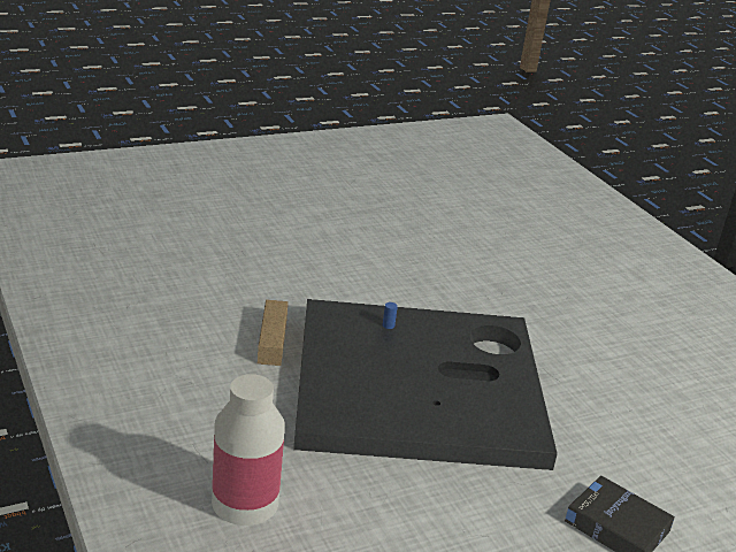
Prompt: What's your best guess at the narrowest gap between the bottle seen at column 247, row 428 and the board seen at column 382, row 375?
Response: 5 cm

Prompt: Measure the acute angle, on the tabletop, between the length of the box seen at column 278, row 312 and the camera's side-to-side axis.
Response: 90°

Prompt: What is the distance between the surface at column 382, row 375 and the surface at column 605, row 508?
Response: 22 cm

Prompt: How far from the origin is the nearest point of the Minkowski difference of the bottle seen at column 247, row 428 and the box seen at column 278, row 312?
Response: 15 cm

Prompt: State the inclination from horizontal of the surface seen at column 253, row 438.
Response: 60°

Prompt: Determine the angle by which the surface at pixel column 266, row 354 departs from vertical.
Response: 0°

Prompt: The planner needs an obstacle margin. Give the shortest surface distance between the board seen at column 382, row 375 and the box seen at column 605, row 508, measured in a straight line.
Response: 4 cm

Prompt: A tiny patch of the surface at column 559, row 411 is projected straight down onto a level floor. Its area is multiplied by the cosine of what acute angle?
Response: 0°

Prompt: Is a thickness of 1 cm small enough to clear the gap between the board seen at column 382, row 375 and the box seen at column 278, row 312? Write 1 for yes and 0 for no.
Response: 1

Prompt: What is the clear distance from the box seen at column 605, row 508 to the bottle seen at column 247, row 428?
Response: 22 cm

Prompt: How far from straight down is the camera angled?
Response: 60°

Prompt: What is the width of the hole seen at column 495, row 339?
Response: 5 cm

